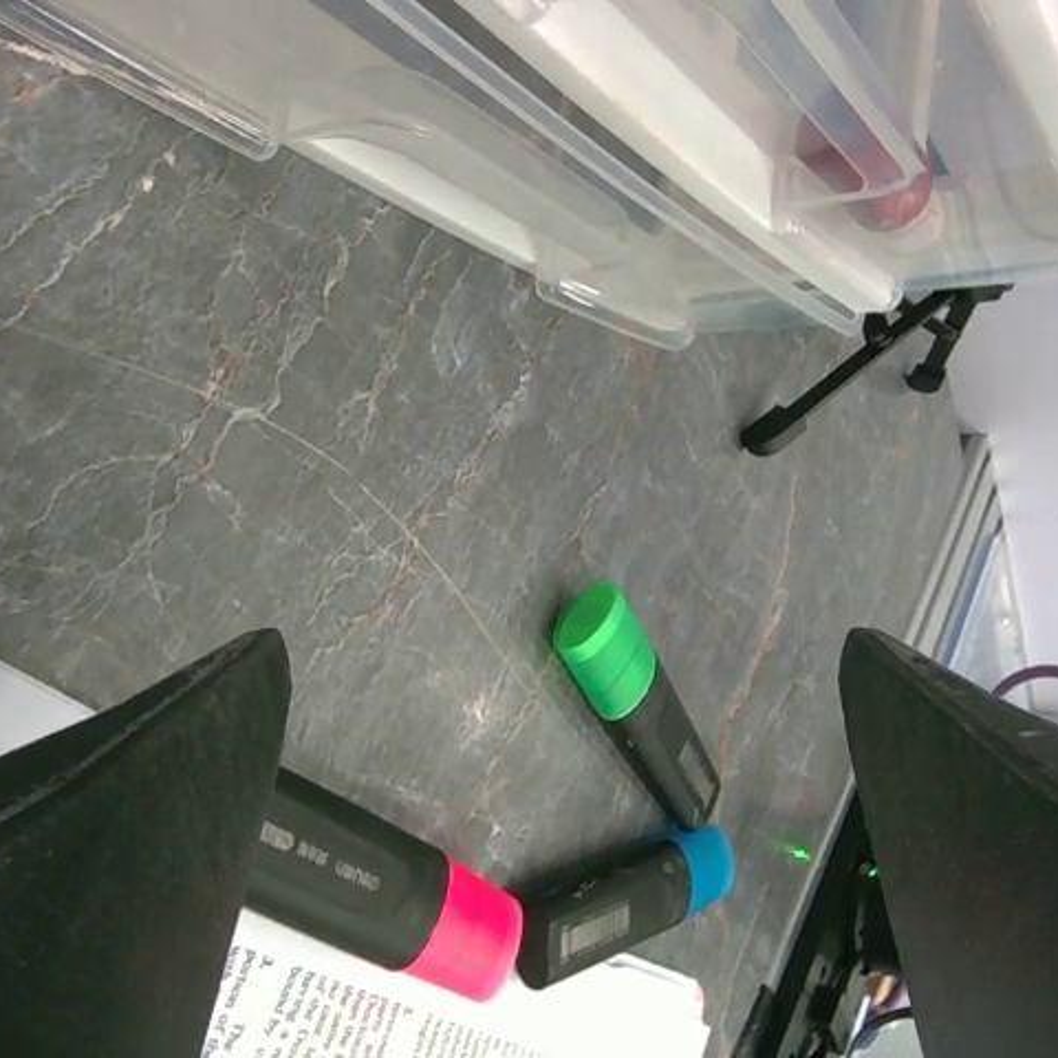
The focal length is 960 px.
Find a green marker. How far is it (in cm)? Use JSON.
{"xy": [602, 644], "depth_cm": 26.4}
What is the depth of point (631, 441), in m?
0.298
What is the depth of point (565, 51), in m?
0.150
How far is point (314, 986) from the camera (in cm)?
20.2
